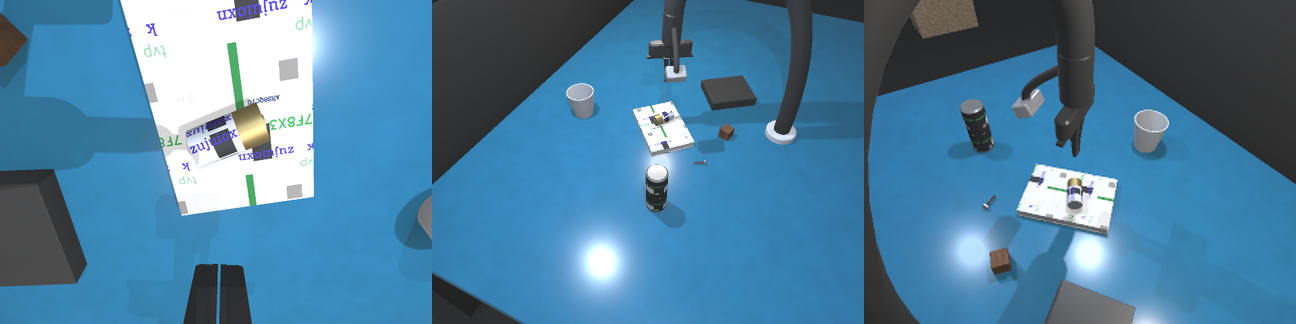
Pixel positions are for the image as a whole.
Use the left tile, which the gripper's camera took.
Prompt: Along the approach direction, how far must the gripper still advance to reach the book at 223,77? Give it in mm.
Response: Around 149 millimetres forward.

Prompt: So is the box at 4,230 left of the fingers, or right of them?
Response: Left, that's it.

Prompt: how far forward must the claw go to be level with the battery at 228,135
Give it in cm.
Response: Approx. 11.8 centimetres.

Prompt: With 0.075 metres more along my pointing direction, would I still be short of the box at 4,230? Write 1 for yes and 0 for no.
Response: 1

